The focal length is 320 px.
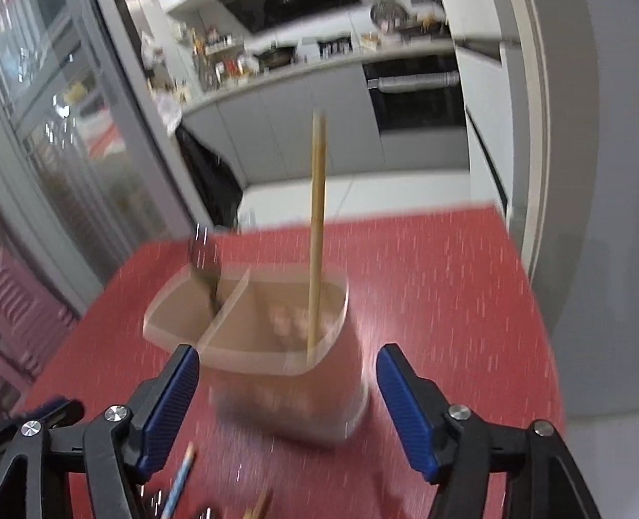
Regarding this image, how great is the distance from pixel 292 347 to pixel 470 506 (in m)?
0.248

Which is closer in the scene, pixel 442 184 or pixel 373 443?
pixel 373 443

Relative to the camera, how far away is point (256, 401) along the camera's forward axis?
0.217 meters

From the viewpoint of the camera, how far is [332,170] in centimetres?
204.3

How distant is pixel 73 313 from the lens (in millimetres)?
1219

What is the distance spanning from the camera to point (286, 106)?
1.832 meters

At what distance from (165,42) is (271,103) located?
3.583 feet

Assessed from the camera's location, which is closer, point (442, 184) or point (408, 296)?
point (408, 296)

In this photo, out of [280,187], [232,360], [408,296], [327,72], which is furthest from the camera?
[280,187]

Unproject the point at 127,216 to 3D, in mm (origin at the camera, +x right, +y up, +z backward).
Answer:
(-539, 126, -771)

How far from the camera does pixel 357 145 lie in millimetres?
1871

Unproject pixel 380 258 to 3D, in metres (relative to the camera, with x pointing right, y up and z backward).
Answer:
(0.083, 0.001, -0.426)

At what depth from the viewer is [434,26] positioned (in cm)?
133.6

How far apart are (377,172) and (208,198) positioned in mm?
1295

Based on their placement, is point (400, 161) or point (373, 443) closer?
point (373, 443)

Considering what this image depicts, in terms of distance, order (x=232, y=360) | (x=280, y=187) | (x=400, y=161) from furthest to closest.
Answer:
1. (x=280, y=187)
2. (x=400, y=161)
3. (x=232, y=360)

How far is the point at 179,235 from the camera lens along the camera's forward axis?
25.98 inches

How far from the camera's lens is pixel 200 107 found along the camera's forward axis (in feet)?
6.456

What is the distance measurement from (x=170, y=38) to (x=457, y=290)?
2.591 metres

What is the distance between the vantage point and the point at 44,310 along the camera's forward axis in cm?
105.7

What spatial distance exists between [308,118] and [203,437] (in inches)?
75.14

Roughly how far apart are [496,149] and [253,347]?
2.012ft

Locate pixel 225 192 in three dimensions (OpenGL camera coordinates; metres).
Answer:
(-0.307, 0.224, -0.995)
